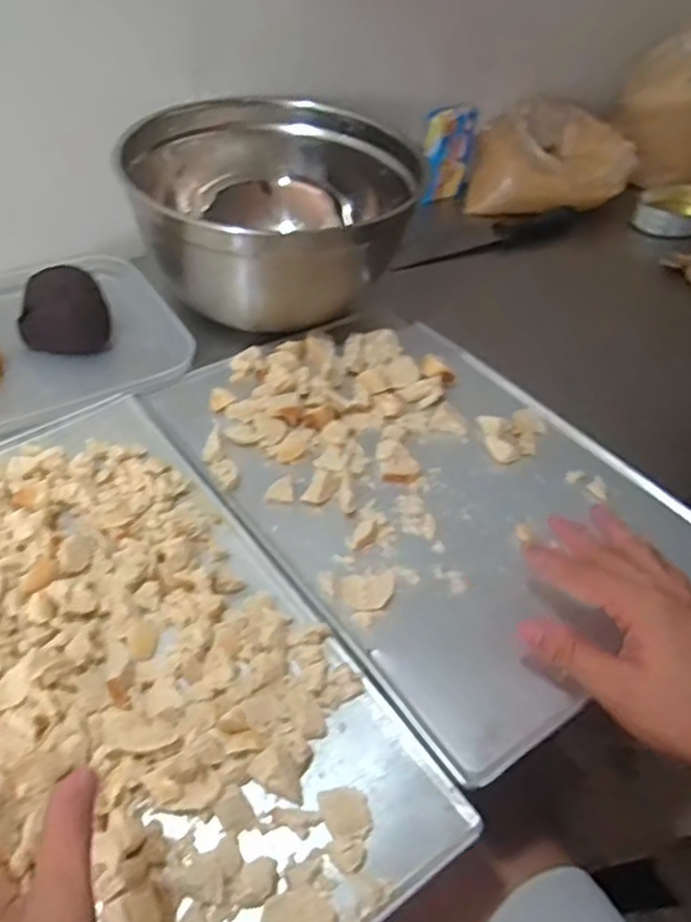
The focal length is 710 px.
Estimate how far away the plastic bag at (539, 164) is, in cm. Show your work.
Endpoints: (470, 173), (637, 160)
Actual size ≈ 23.6 cm
Apparent size = √((637 − 470)² + (173 − 160)²) = 168 px
Distance = focal length × actual size ÷ apparent size = 710 × 23.6 ÷ 168 = 99.7 cm
